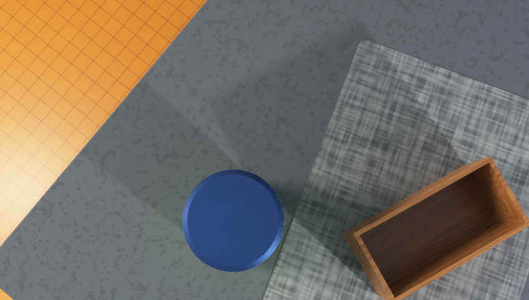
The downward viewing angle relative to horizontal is 82°.
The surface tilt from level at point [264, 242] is 0°.
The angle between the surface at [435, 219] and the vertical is 90°.
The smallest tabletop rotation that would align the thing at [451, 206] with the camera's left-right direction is 29°.
